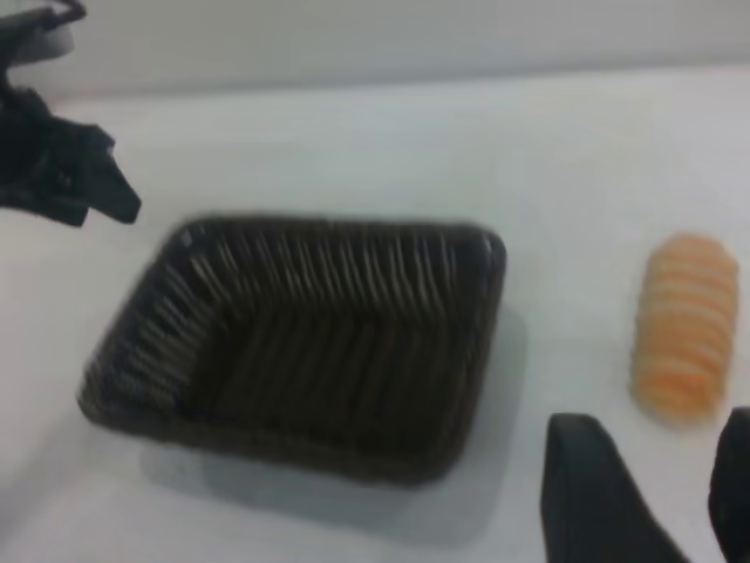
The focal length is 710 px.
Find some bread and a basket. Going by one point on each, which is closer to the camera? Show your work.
Bread: pixel (686, 339), depth ~ 47.4 cm
Basket: pixel (305, 339), depth ~ 61.3 cm
Comparison: 47.4 < 61.3
Closer to the camera: bread
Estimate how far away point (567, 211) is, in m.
0.63
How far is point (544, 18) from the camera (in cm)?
70.5
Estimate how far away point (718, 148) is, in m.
0.62
